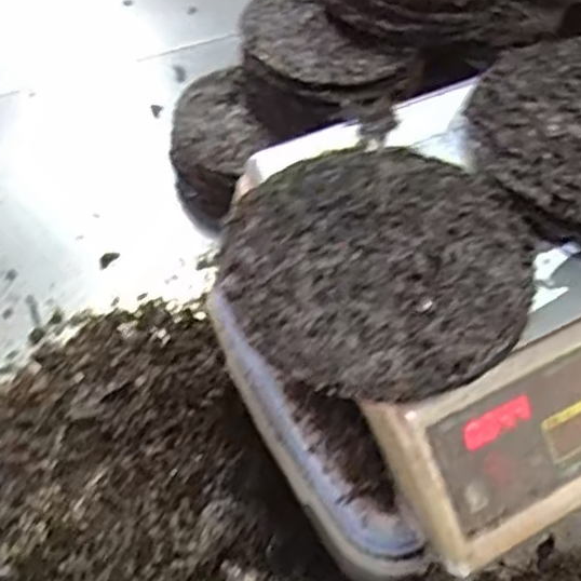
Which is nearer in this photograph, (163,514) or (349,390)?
(349,390)

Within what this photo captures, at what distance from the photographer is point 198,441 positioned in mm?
723

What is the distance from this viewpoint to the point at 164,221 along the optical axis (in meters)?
0.975

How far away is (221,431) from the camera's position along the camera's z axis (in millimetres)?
722

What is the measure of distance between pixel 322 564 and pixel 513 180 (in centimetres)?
37.0

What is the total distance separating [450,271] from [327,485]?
0.185 metres

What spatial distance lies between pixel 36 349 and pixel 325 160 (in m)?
0.414

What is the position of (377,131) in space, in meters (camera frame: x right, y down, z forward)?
(0.067, -0.123, 0.588)

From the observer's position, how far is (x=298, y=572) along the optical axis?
0.681 meters

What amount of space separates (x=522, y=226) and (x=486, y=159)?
6.1 centimetres

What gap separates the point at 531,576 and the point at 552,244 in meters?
0.322

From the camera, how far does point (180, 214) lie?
3.197 feet

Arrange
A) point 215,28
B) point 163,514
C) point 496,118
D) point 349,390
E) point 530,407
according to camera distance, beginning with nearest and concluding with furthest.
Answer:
point 349,390 → point 530,407 → point 496,118 → point 163,514 → point 215,28

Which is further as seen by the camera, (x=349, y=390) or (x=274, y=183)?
(x=274, y=183)

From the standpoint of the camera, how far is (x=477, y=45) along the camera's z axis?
0.906m

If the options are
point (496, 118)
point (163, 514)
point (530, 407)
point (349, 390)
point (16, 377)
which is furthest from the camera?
point (16, 377)

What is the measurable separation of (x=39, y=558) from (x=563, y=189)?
0.530m

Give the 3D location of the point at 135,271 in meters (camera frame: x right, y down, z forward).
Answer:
(-0.183, -0.023, 0.906)

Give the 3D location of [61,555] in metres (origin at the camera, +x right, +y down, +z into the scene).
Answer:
(-0.199, 0.230, 0.678)

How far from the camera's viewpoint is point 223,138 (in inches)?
35.06

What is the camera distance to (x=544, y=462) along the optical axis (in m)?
0.528

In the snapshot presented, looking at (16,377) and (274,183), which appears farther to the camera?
(16,377)

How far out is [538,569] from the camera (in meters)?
0.694
